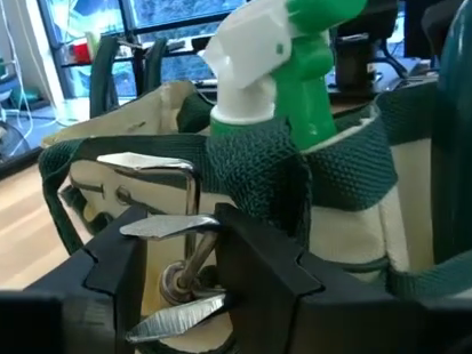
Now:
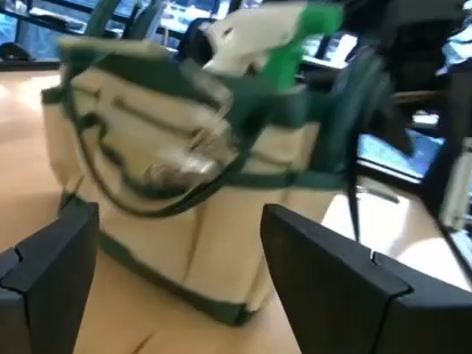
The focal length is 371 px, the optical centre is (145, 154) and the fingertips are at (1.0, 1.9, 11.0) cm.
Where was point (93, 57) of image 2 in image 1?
[69, 151]
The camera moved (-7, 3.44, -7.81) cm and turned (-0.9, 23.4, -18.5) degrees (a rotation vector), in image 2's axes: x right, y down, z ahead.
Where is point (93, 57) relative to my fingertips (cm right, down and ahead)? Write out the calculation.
In image 1: (69, 151)
Lens distortion: small
With the camera's turn undone = (69, 151) rotated by (0.9, -23.4, 18.5) degrees = (-104, 88)
Shift in x = -104 - 93 = -197 px
Pixels from centre = -104 - 145 = -249 px
Depth = (focal length * move right - pixels from centre * move ahead) / shift = (371 * (-7) - (-249) * (-7.81)) / (-197) = (-2597 - 1944.69) / (-197) = -4541.69 / (-197) = 23.1 cm
Right of the camera = (x - centre x) * depth / focal length = (93 - 145) * 23.1 / 371 = -3.2 cm
Down from the camera = (y - centre y) * depth / focal length = (57 - 154) * 23.1 / 371 = -6.0 cm
Offset = (right, down, depth) - fingertips = (-3.2, -6.0, 23.1) - (1.0, 1.9, 11.0) = (-4.2, -7.9, 12.1) cm
Between the fingers? no
